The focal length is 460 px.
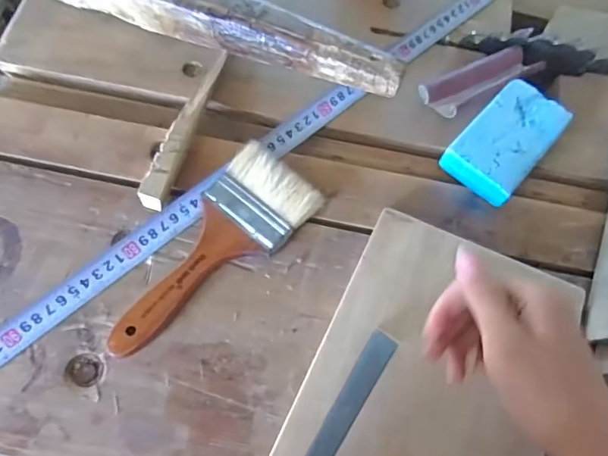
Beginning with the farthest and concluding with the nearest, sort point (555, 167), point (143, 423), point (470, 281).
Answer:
point (555, 167) > point (143, 423) > point (470, 281)

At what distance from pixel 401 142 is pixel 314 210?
0.360 feet

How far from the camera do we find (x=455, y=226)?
37.2 centimetres

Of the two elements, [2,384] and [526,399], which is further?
[2,384]

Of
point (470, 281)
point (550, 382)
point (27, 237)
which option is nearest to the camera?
point (550, 382)

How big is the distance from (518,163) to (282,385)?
9.74 inches

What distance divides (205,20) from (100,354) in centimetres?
27.7

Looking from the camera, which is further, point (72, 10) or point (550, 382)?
point (72, 10)

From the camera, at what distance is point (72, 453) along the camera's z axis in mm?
307

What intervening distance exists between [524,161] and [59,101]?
40.7 centimetres

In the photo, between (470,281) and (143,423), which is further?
(143,423)

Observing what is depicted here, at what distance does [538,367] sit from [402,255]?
0.133m

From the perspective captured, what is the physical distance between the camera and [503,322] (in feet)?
0.820

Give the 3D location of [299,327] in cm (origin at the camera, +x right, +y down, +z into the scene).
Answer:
(-0.4, 7.3, 34.0)

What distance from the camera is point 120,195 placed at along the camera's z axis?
37.2 cm

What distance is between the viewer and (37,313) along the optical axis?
0.332 meters

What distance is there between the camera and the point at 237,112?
0.415 meters

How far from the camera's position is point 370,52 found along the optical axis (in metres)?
0.373

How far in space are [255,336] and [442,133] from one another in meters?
0.237

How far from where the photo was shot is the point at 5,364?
12.72 inches

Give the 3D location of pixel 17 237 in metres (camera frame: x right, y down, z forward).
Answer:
(-0.219, 0.007, 0.354)

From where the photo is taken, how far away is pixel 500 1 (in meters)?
0.463

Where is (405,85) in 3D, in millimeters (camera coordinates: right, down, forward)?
(91, -128, 416)
